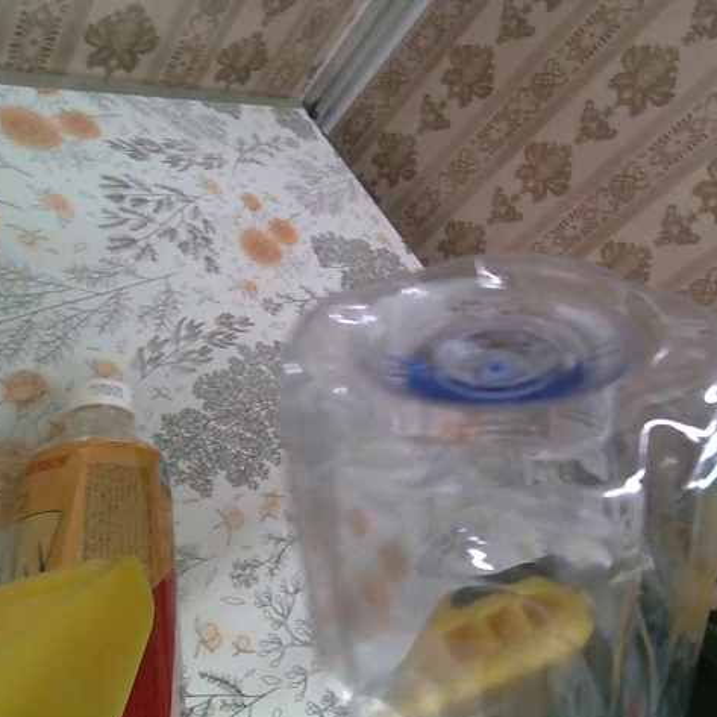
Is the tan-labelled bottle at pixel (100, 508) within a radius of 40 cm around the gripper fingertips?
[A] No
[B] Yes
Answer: B
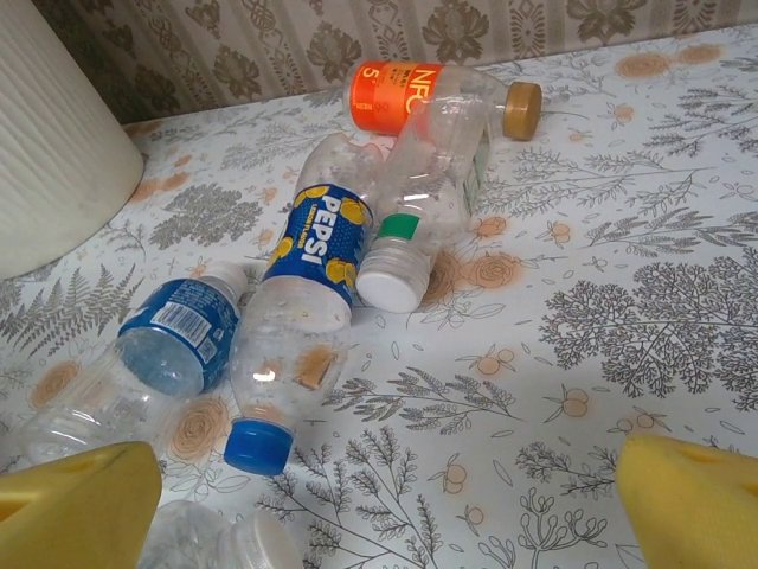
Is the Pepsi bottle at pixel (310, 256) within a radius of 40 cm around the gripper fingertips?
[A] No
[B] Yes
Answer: B
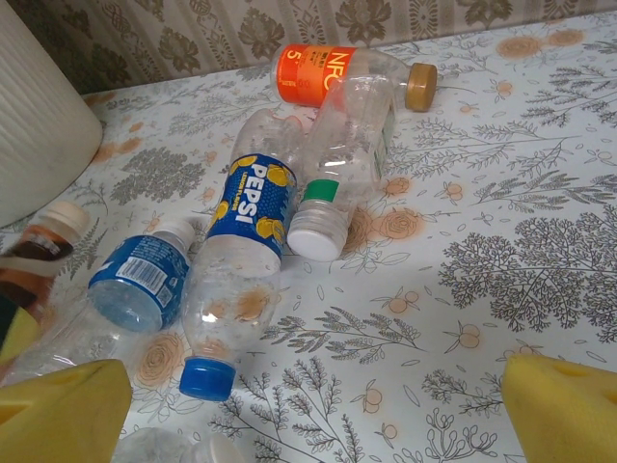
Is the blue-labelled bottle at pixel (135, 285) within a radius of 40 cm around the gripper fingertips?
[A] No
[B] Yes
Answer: B
